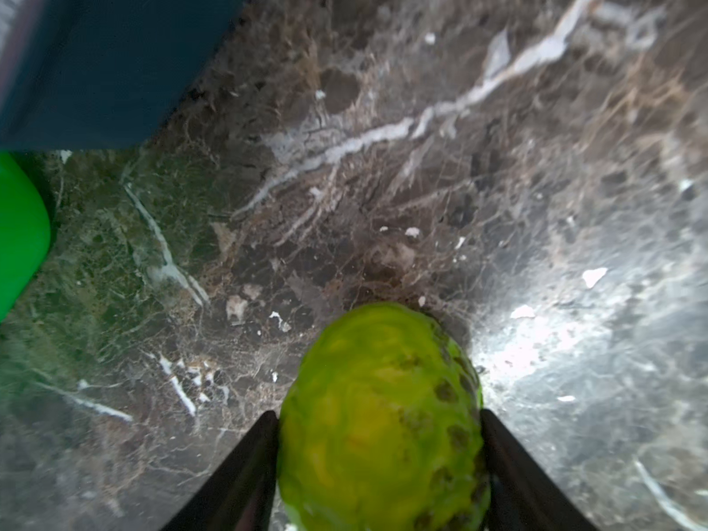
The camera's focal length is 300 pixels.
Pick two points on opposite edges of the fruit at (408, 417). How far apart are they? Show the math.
True size ≈ 5.7 cm
Edges: (280, 417), (478, 417)
Apparent size = 478 − 280 = 198 px
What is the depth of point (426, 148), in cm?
11.7
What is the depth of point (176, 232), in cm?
15.4
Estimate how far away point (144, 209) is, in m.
0.16
